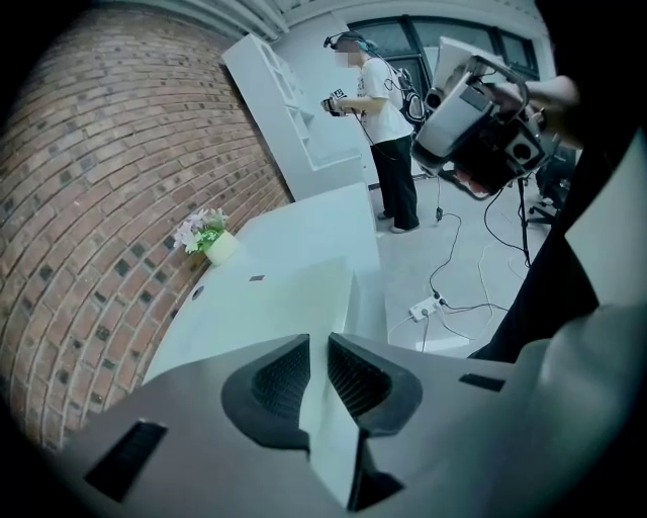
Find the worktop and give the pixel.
(334, 218)

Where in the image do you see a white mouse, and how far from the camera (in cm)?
No white mouse in view.

